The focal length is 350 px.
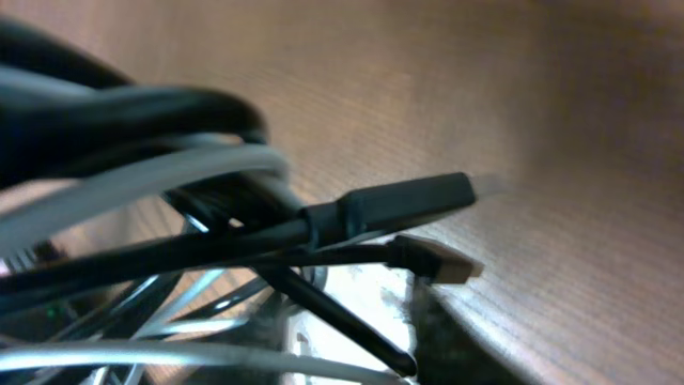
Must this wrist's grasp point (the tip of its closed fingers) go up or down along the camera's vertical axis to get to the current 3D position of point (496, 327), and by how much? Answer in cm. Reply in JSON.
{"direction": "down", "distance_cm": 3.5}

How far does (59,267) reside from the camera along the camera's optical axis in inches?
2.81

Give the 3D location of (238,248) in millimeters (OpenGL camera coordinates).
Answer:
(-23, -13, -80)

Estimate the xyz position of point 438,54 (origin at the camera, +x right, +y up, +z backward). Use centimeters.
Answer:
(5.8, 8.0, -20.1)

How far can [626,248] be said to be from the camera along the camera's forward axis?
152 mm

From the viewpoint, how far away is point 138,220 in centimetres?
34.9

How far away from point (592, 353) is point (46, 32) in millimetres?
710

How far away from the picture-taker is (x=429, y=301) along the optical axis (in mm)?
79

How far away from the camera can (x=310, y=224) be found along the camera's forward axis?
8.4 centimetres

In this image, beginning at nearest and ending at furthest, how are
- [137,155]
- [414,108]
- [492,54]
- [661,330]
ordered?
[137,155]
[661,330]
[492,54]
[414,108]

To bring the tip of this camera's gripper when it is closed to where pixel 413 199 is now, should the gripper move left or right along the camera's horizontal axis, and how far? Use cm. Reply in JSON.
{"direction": "right", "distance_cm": 1.9}

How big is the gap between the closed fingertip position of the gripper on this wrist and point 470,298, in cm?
11.5

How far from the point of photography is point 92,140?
6.0 centimetres

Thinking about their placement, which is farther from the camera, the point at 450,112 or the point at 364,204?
the point at 450,112

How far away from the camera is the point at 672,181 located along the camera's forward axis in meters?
0.15

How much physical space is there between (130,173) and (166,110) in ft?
0.05

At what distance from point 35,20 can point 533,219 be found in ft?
2.35

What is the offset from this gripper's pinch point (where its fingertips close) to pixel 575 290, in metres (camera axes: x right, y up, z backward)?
(0.111, -0.012, -0.066)

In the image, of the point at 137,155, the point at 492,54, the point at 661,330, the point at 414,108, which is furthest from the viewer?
the point at 414,108

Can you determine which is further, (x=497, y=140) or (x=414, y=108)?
(x=414, y=108)

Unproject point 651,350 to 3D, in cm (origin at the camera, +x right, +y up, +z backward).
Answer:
(13.2, -6.7, -14.6)

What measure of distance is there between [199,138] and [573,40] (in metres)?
0.18

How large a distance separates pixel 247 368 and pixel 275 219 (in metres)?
0.03

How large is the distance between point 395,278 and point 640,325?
11.2cm

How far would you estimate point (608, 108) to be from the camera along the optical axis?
15.9cm

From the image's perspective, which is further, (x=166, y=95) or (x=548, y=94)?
(x=548, y=94)

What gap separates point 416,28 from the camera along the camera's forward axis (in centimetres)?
20.9
